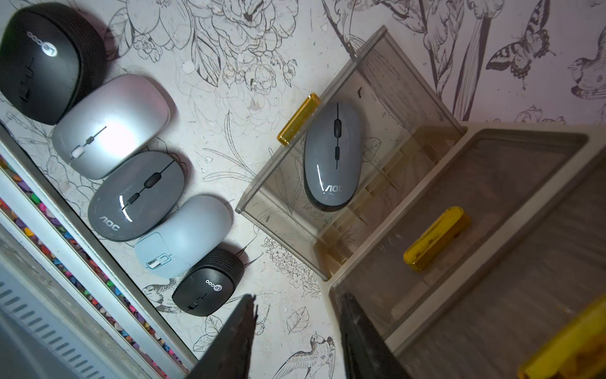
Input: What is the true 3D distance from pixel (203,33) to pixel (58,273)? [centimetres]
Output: 30
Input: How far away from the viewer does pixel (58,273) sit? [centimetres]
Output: 25
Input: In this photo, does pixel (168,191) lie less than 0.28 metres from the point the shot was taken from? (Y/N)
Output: Y.
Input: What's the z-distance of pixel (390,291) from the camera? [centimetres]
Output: 15
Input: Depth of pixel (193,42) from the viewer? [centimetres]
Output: 21
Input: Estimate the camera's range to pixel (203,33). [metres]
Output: 0.21
